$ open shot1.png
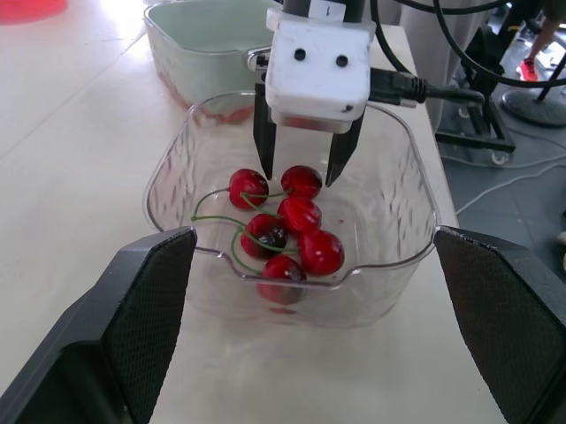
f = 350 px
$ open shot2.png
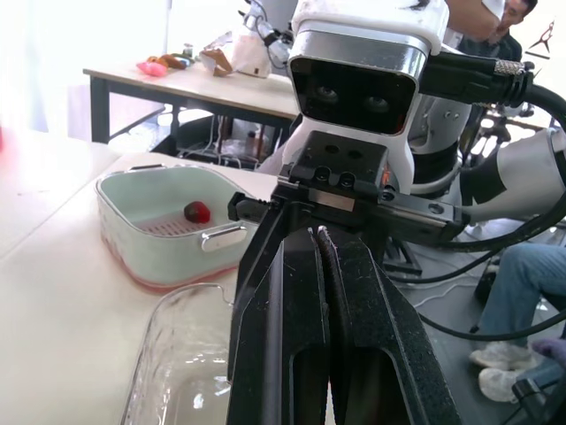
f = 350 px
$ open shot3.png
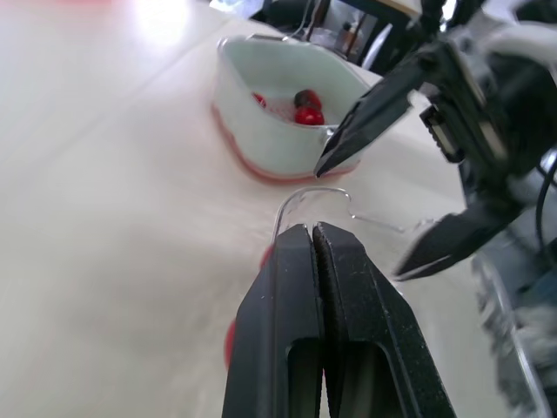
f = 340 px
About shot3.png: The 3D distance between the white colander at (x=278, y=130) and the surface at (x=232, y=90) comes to 6 cm.
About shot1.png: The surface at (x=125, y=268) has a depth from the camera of 7 cm.
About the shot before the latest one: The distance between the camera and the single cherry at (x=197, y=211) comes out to 44 cm.
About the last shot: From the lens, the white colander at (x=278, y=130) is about 27 cm away.
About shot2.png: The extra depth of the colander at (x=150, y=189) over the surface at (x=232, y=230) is 9 cm.
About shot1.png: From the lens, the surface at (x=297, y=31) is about 16 cm away.
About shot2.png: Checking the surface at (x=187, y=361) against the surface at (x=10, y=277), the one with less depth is the surface at (x=187, y=361).
